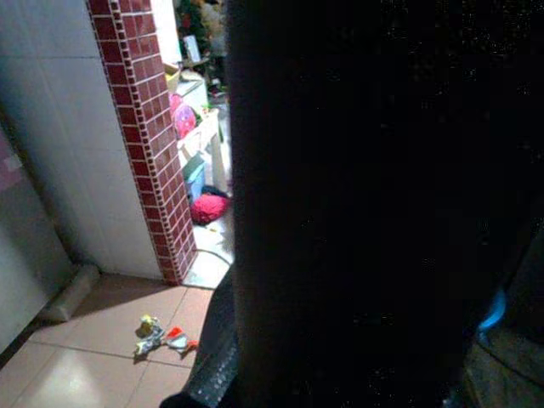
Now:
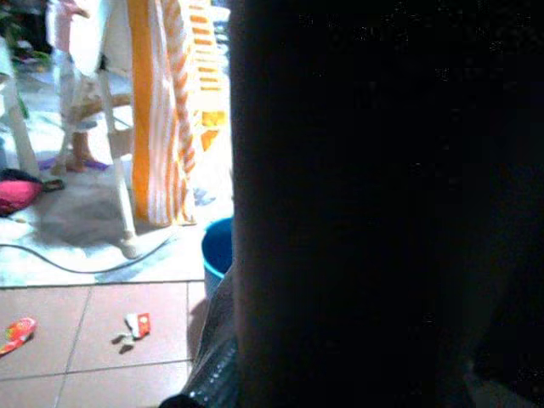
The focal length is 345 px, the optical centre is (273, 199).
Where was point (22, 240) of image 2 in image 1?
[215, 247]
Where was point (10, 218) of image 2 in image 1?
[205, 227]
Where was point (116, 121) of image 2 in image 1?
hidden
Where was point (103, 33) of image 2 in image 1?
hidden
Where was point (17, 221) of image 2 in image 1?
[210, 230]
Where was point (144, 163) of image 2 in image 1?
hidden
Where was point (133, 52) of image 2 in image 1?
hidden
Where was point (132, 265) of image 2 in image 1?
hidden
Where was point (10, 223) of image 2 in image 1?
[205, 232]
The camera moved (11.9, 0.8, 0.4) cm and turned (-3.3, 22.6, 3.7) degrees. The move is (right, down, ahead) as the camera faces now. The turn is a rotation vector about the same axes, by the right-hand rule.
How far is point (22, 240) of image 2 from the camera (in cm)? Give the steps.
In image 1: (215, 247)
Lens distortion: small
Without the rotation = (215, 247) rotated by (3.3, -22.6, -3.7) degrees = (61, 242)
Parallax in x = 61 - 22 = 39 px
Pixels from centre = 61 - 273 = -212 px
Depth = (focal length · move right - pixels from centre · move ahead) / parallax = (345 · 11.9 - (-212) · 0.4) / 39 = (4105.5 - (-84.8)) / 39 = 4190.3 / 39 = 107.4 cm
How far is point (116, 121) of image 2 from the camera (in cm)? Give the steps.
In image 1: hidden, so can't triangulate
Depth ≈ 104.9 cm
